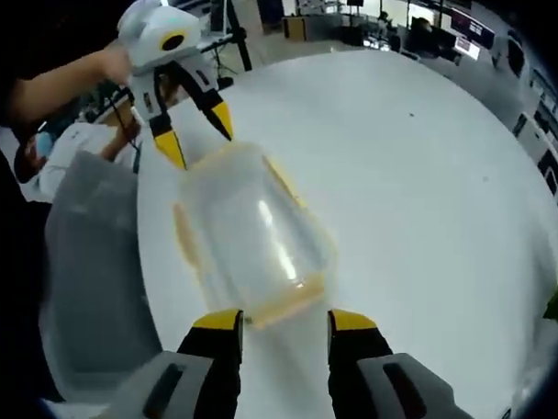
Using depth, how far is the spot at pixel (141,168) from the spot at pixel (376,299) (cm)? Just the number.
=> 51.4
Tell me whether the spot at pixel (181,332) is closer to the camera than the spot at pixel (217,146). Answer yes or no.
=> Yes
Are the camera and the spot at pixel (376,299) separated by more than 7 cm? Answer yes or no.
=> Yes
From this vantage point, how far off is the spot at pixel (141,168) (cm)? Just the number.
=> 37.1
